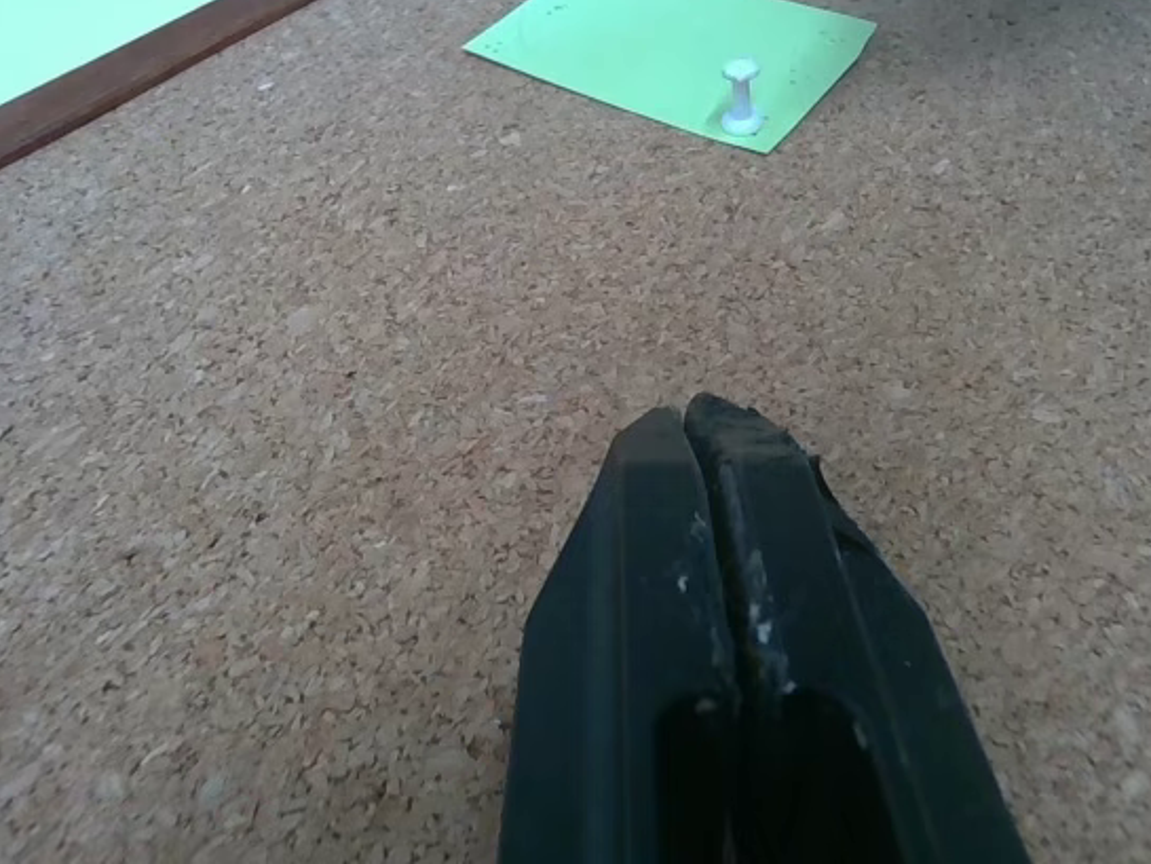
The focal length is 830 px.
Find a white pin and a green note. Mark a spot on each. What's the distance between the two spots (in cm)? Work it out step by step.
White pin: at (740, 119), depth ≈ 15.5 cm
Green note: at (636, 39), depth ≈ 17.7 cm
Gap in the image plane ≈ 3.1 cm
Depth gap = 17.7 - 15.5 = 2.2 cm
Total distance = √(gap in the image plane² + depth gap²) = √(3.1² + 2.2²) = 3.8 cm
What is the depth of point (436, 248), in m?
0.135
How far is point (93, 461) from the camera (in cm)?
10.9
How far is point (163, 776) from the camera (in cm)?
8.4
